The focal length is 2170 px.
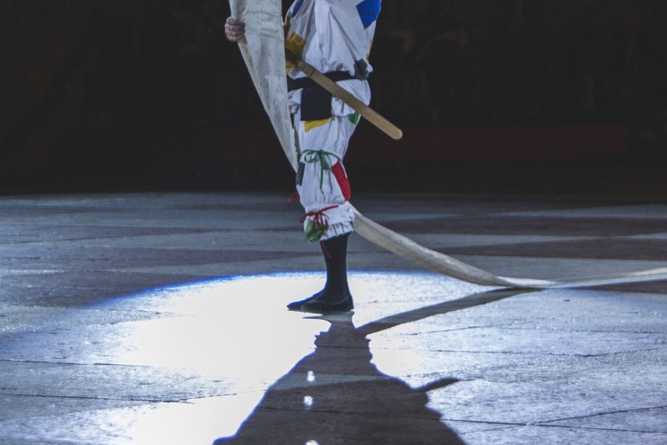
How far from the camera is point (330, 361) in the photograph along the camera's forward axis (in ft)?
31.4

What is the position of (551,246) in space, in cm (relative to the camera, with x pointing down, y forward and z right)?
(17, 1565, 156)

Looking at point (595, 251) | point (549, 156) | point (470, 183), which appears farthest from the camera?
point (549, 156)

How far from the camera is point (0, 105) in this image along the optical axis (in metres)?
26.0

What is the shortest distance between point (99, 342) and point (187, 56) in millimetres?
16540

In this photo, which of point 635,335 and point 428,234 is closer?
point 635,335

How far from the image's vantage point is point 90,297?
1204cm

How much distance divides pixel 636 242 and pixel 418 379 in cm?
730

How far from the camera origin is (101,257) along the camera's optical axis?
14628 mm

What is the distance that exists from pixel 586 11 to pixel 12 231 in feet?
56.3

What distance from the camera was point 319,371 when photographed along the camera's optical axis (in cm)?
926

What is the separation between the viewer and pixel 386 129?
11.4m

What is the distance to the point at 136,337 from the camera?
33.9 ft

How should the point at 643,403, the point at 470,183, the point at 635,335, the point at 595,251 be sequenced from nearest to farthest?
the point at 643,403, the point at 635,335, the point at 595,251, the point at 470,183

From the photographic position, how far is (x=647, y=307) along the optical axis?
11.6 meters

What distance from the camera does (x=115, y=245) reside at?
15588 mm

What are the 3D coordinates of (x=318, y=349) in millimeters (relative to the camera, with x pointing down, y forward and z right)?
(583, 9974, -70)

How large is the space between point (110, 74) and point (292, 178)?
324cm

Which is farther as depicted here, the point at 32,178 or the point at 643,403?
the point at 32,178

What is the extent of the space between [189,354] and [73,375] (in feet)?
2.65

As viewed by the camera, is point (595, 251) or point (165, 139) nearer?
point (595, 251)

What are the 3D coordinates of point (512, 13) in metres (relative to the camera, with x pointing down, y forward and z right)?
(-3.02, 31.48, 2.59)

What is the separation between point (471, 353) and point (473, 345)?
0.31 m
